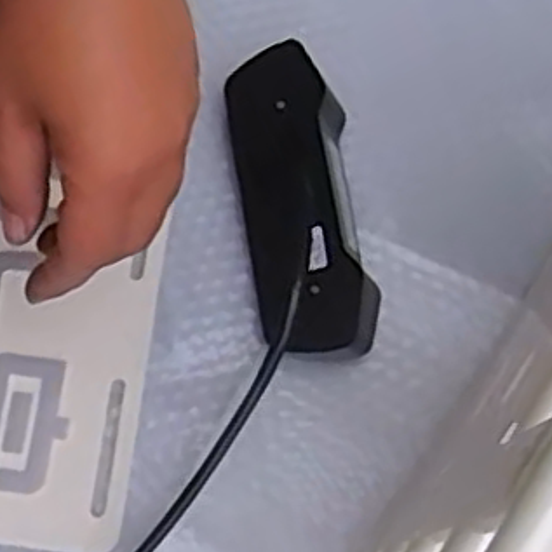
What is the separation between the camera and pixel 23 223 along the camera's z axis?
39.0cm

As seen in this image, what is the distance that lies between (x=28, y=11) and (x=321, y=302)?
205 mm

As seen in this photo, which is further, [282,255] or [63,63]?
[282,255]

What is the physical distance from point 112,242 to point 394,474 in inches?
7.49

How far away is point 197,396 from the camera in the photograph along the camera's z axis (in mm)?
498

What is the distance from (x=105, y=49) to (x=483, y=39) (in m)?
0.290

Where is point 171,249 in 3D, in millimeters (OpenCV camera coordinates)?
(-52, -13, 522)

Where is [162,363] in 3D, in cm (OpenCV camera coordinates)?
(-5.5, 4.2, 50.4)

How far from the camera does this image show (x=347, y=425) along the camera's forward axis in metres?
0.502

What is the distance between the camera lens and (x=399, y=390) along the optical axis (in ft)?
1.673

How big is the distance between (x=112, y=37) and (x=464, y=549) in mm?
196

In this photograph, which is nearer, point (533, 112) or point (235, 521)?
point (235, 521)

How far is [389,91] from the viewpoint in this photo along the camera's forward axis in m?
0.566

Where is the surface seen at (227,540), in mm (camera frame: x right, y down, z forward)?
(-22, 120, 472)

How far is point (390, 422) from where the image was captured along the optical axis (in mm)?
504

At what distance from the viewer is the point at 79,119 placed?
0.352 meters

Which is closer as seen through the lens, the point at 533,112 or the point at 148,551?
the point at 148,551

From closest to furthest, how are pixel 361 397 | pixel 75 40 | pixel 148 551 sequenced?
1. pixel 75 40
2. pixel 148 551
3. pixel 361 397

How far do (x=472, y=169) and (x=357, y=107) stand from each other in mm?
68

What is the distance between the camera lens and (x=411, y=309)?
0.522 m

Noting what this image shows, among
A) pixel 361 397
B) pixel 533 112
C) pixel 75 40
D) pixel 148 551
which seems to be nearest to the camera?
pixel 75 40

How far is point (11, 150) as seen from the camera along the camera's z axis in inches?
14.45

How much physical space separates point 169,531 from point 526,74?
304 mm
